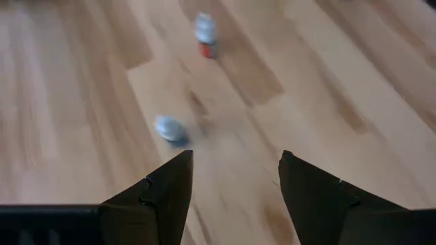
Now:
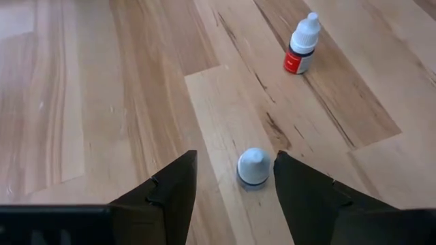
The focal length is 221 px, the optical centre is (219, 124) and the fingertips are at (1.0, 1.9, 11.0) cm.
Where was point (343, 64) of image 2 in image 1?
[247, 46]
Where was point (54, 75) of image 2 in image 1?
[21, 81]
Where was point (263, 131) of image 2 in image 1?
[188, 106]
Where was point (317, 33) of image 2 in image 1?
[214, 28]
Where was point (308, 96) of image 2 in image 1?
[221, 74]
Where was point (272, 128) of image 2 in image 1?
[194, 103]
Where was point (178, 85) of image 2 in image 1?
[123, 79]
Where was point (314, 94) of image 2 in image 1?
[225, 72]
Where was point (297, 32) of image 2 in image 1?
[200, 28]
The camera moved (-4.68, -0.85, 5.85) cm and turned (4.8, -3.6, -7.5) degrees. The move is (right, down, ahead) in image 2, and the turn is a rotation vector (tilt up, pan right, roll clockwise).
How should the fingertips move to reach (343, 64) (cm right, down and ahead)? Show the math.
Same point in image 1: (247, 46)
Lens distortion: small
With the camera's turn undone = (247, 46) rotated by (-4.8, 3.6, 7.5) degrees = (269, 71)
Disparity in x = 269 - 343 = -74 px
Pixels from centre = 269 - 219 = 50 px
Depth = (focal length * move right - pixels from centre * move ahead) / disparity = (221 * (-4.68) - 50 * 5.85) / (-74) = (-1034.28 - 292.5) / (-74) = -1326.78 / (-74) = 17.9 cm
Right of the camera = (x - centre x) * depth / focal length = (343 - 219) * 17.9 / 221 = 10.0 cm
Down from the camera = (y - centre y) * depth / focal length = (64 - 124) * 17.9 / 221 = -4.9 cm
Offset = (right, down, depth) - fingertips = (10.0, -4.9, 17.9) - (1.0, 1.9, 11.0) = (9.0, -6.8, 6.9) cm
Would the fingertips close on that exact spot? no
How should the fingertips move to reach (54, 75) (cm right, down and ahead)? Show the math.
Same point in image 1: (21, 81)
Lens distortion: small
With the camera's turn undone = (21, 81) rotated by (-4.8, 3.6, 7.5) degrees = (53, 79)
Disparity in y = 79 - 75 = 4 px, too small to triangulate
Depth by eye ~ 19.3 cm
Right of the camera ~ -14.7 cm
Down from the camera ~ -4.3 cm
Offset = (right, down, depth) - fingertips = (-14.7, -4.3, 19.3) - (1.0, 1.9, 11.0) = (-15.7, -6.2, 8.3) cm
Would the fingertips close on that exact spot? no
